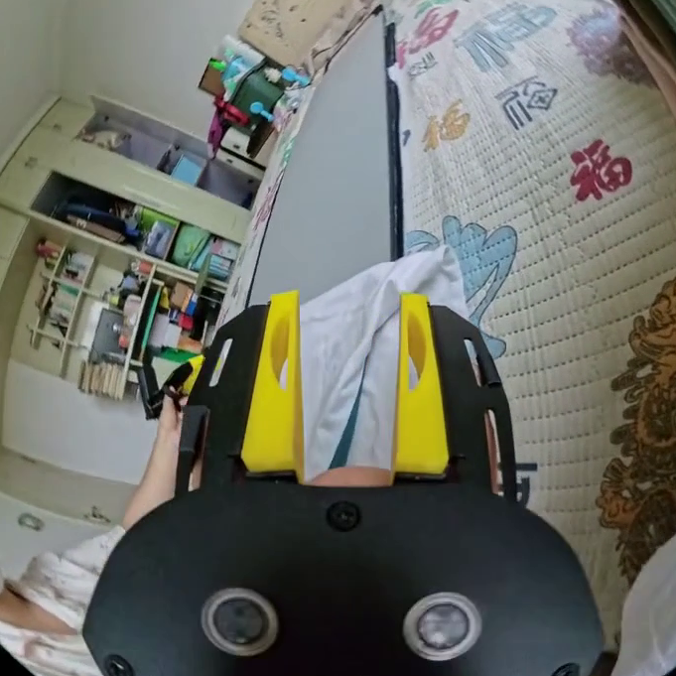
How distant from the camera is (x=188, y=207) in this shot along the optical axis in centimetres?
302.3

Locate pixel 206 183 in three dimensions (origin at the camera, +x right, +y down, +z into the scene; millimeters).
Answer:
(-1889, -2135, 3338)

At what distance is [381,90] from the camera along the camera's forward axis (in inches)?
22.70

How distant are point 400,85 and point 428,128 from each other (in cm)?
25.6

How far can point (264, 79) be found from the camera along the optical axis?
6.054 ft

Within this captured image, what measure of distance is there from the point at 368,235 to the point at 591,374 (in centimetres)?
40.5

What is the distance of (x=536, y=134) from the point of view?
23.9cm

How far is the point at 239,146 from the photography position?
241.5 centimetres

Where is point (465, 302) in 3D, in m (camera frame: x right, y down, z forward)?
(0.151, -0.040, 0.310)

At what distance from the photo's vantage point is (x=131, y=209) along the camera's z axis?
272.5cm

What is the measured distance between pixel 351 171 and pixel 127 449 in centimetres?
426.5

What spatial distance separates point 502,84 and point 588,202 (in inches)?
11.76

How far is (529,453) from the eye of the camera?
0.679ft

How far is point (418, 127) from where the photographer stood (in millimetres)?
437

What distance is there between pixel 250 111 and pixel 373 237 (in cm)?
271.7

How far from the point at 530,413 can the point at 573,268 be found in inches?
5.60

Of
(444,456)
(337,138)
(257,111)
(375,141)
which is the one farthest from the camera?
(257,111)

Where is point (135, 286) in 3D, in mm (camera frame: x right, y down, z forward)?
(-2512, -569, 2917)

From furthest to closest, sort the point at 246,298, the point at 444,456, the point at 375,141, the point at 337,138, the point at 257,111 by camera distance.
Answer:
the point at 257,111, the point at 246,298, the point at 337,138, the point at 375,141, the point at 444,456

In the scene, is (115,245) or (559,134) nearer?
(559,134)

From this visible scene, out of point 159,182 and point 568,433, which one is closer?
point 568,433

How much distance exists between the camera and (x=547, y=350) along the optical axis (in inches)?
8.47

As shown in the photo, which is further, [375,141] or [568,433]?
[375,141]
